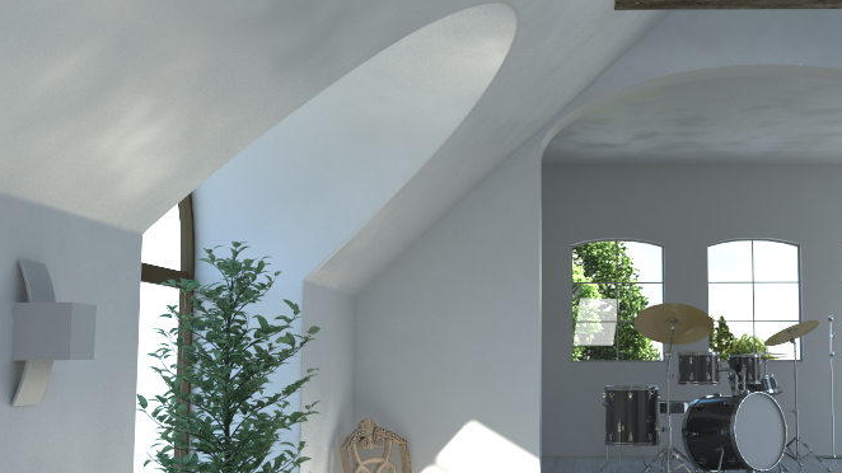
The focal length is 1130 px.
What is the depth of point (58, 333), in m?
2.494
